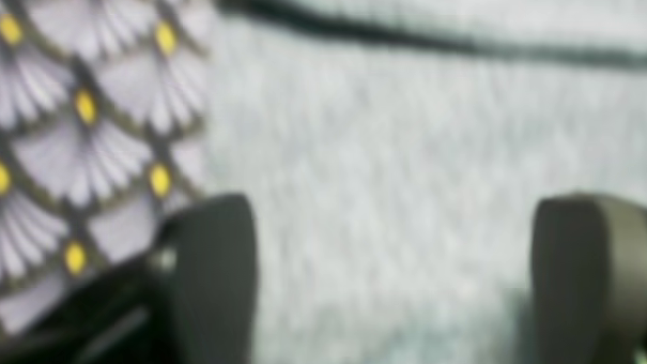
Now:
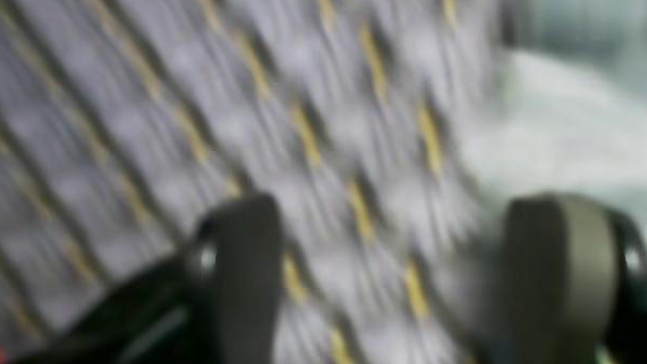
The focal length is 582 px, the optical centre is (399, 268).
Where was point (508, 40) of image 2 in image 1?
out of view
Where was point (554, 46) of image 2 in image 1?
out of view
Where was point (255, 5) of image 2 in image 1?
out of view
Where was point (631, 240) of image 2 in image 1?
on the gripper
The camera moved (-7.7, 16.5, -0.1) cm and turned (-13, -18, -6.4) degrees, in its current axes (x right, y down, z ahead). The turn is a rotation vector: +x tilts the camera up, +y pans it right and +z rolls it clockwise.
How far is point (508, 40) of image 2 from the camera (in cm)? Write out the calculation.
Match in image 1: out of view, so can't triangulate
Depth ≈ 15.4 cm
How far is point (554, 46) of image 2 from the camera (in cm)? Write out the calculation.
Match in image 1: out of view, so can't triangulate
Depth ≈ 15.2 cm
